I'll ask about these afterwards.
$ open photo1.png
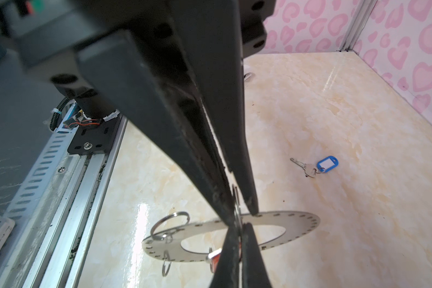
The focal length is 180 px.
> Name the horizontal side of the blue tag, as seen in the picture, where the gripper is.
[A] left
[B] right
A
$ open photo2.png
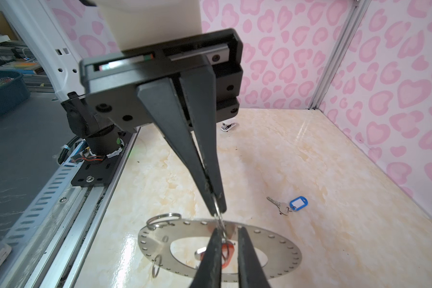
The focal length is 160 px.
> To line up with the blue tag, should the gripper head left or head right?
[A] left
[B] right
B
